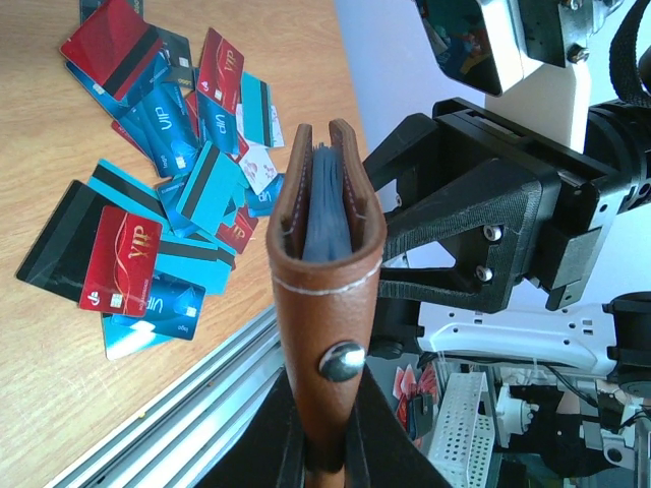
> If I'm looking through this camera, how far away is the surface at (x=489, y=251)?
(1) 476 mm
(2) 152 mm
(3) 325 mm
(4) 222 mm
2
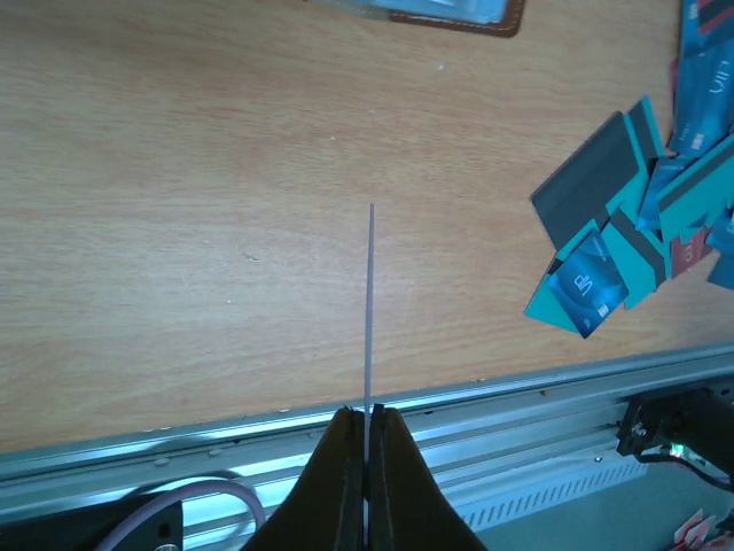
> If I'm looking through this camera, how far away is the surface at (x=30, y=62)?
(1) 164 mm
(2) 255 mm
1
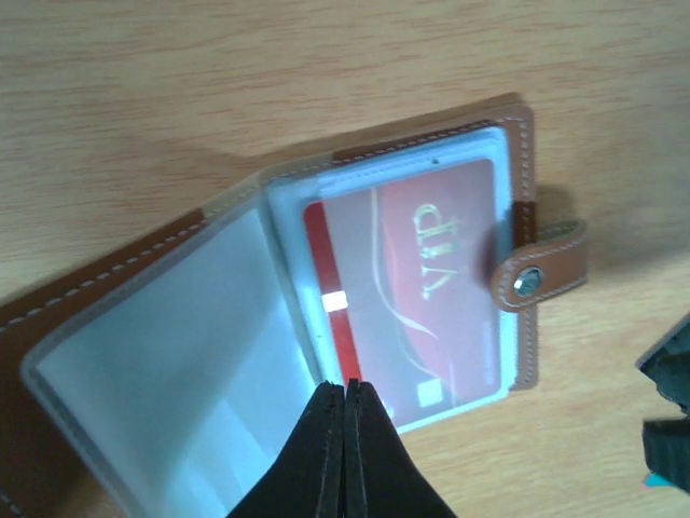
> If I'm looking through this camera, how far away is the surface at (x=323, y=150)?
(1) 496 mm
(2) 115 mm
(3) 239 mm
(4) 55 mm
2
